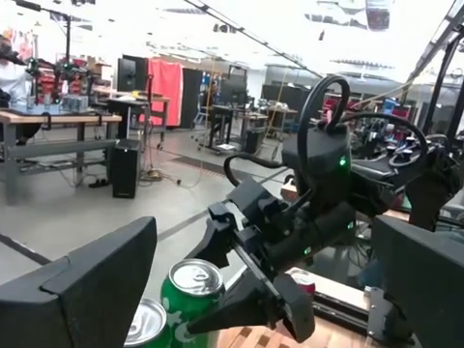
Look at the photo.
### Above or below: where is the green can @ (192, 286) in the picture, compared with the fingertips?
Below.

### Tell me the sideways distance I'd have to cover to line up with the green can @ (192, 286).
5.4 cm left.

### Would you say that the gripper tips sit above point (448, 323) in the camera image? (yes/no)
Yes.

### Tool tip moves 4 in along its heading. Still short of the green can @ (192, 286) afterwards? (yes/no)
Yes.

